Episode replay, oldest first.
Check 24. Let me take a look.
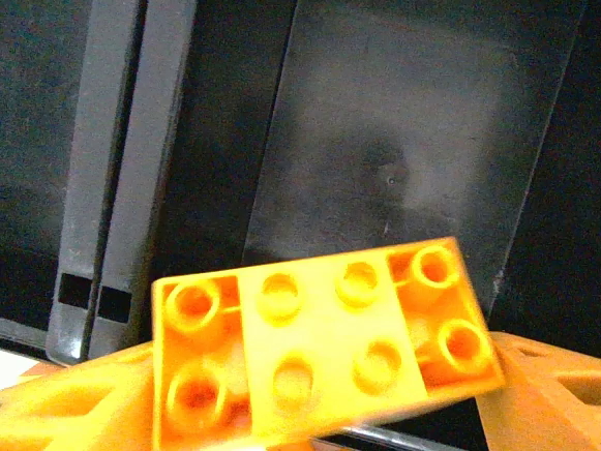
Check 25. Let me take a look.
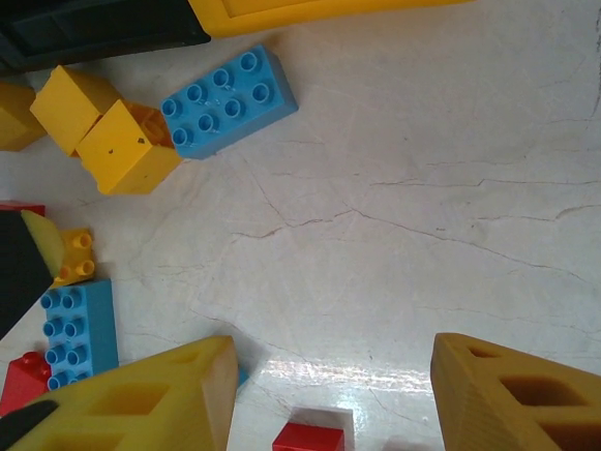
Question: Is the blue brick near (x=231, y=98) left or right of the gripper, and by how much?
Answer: 4.7 centimeters left

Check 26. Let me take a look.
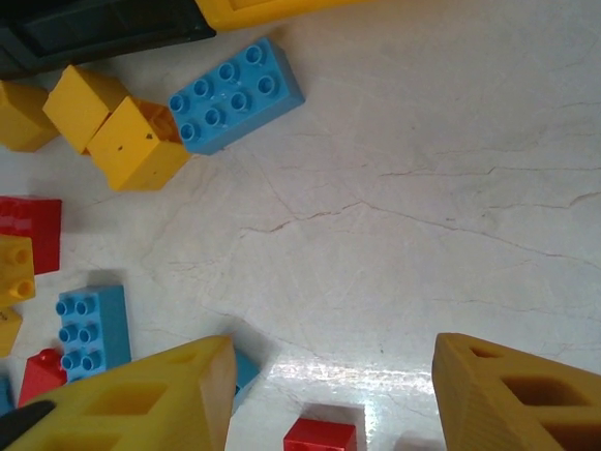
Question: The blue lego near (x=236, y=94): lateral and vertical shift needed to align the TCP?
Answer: 4.5 centimeters left, 3.4 centimeters up

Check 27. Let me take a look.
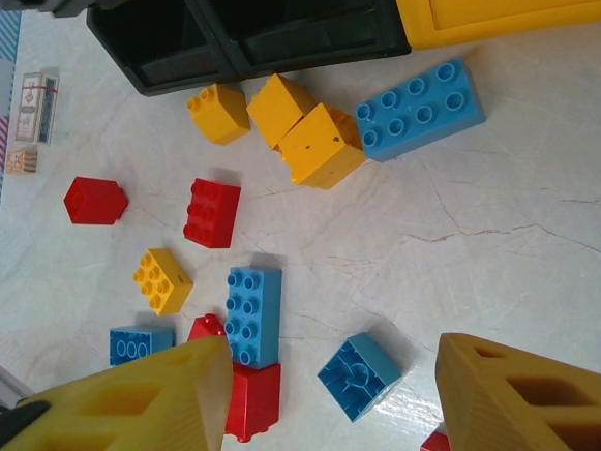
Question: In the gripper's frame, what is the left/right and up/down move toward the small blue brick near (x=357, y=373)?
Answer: 1.6 centimeters right, 11.4 centimeters down

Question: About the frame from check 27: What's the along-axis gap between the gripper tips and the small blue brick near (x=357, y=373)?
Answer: 9.5 centimeters

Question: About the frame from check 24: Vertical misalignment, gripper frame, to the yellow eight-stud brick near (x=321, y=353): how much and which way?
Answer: 2.0 centimeters up

